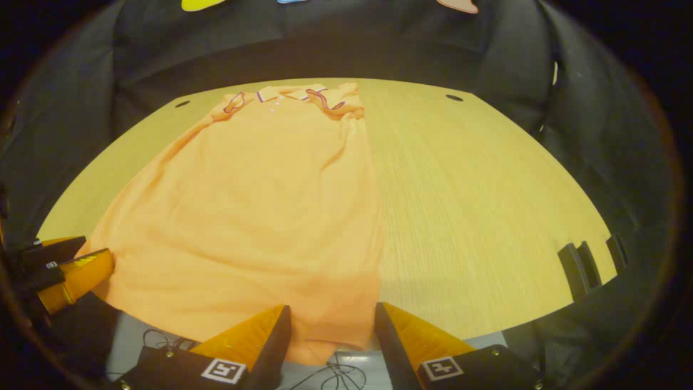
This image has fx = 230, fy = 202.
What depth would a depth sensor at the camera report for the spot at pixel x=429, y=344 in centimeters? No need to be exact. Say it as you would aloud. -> Eight centimetres.
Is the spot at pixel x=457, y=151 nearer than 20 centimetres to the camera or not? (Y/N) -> N.
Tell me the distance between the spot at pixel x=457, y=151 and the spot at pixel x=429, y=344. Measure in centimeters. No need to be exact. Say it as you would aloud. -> Thirty-one centimetres.
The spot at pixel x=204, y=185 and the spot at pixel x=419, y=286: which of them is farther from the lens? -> The spot at pixel x=204, y=185.
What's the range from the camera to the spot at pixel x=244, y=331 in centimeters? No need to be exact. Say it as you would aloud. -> Nine centimetres.
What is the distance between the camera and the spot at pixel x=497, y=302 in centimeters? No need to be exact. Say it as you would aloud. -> Fourteen centimetres.
